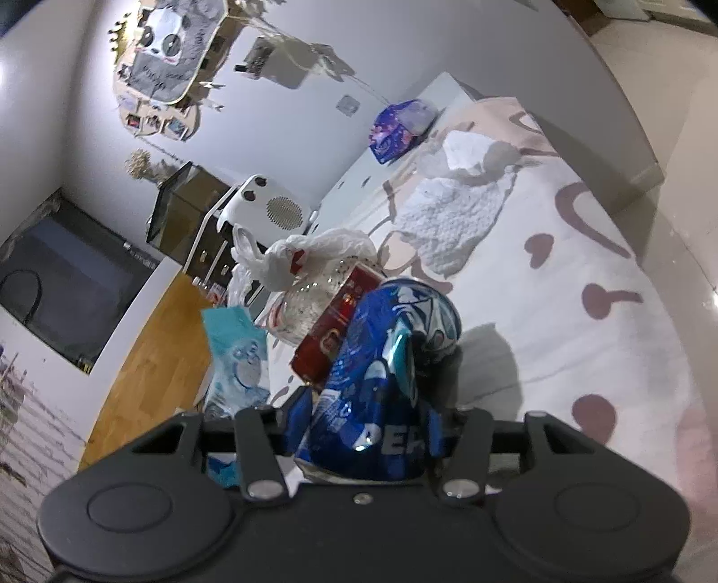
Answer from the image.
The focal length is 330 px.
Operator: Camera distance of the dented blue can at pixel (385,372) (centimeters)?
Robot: 11.4 centimeters
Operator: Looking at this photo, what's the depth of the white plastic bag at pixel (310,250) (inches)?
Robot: 13.1 inches
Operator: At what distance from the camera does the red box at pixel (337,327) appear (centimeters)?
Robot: 22.2 centimeters
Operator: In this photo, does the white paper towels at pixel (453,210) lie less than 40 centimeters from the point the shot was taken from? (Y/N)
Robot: Y
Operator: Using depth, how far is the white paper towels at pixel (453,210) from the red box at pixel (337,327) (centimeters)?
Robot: 11.9 centimeters
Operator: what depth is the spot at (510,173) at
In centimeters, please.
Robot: 21.7 centimeters
